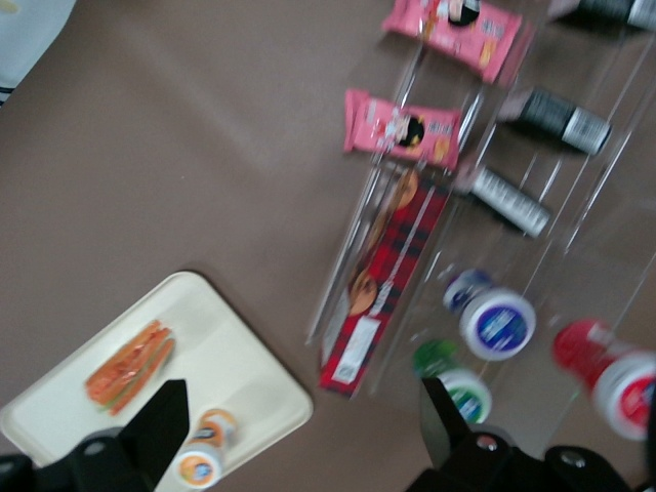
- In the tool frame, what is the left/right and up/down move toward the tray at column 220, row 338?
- 13.9 cm to the left / 11.4 cm down.
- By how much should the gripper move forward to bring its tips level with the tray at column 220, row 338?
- 35.0 cm.
